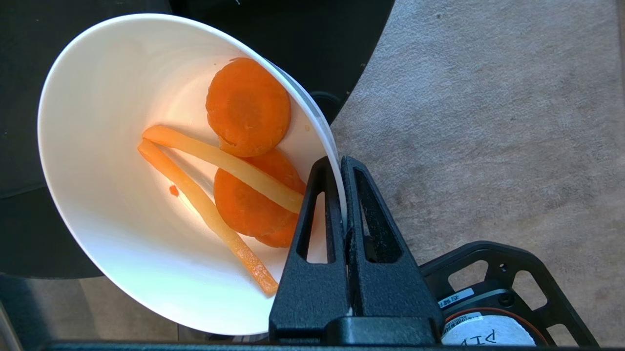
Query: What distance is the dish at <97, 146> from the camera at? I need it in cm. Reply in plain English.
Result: The dish at <97, 146> sits 13 cm from the camera.
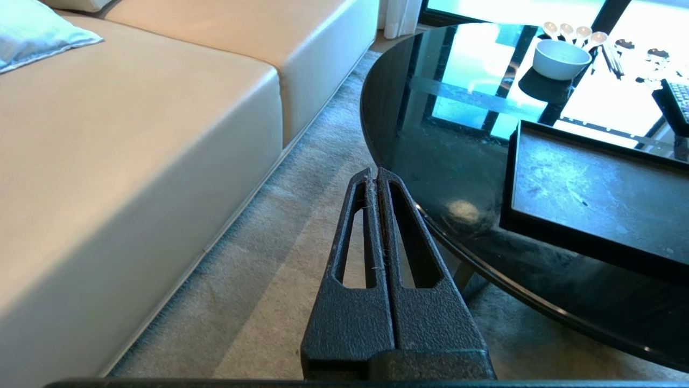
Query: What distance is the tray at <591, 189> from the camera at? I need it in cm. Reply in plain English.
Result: The tray at <591, 189> sits 54 cm from the camera.
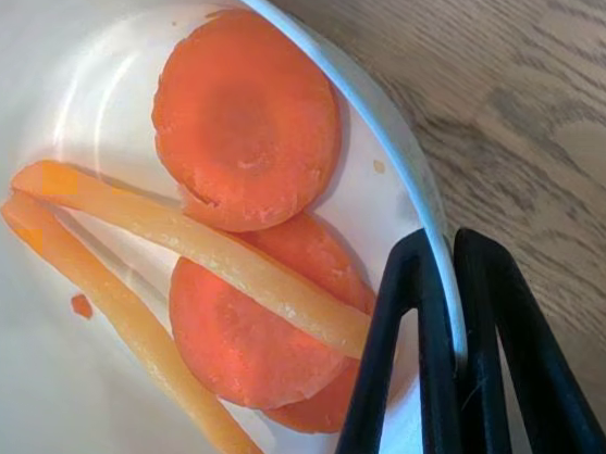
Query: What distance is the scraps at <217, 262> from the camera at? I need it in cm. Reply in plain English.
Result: The scraps at <217, 262> sits 14 cm from the camera.
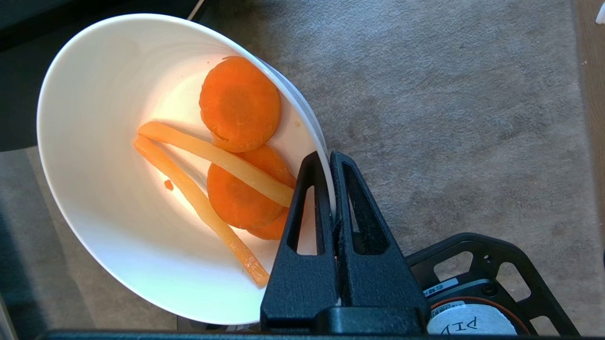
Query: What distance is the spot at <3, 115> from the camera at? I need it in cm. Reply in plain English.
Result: The spot at <3, 115> sits 39 cm from the camera.
